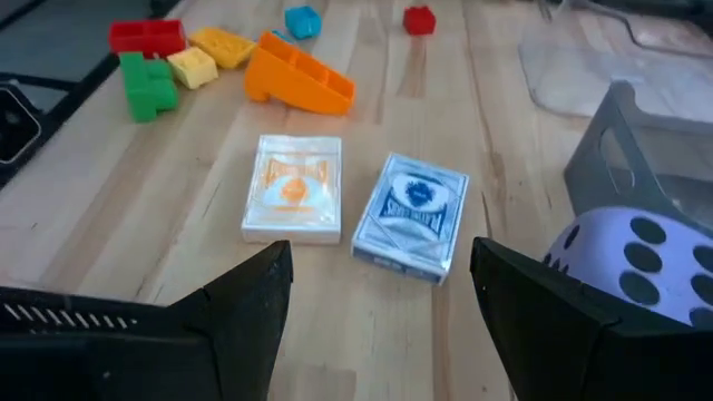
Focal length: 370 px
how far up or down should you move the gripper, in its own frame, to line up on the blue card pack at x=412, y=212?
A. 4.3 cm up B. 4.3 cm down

B

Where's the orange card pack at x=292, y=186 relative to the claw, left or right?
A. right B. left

B

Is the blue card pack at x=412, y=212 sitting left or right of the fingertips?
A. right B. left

A

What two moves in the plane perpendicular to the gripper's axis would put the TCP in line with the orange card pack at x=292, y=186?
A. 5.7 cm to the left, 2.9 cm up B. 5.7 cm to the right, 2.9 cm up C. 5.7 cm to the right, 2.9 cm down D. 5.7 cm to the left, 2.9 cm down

D

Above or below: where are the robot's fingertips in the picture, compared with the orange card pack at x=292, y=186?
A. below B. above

A

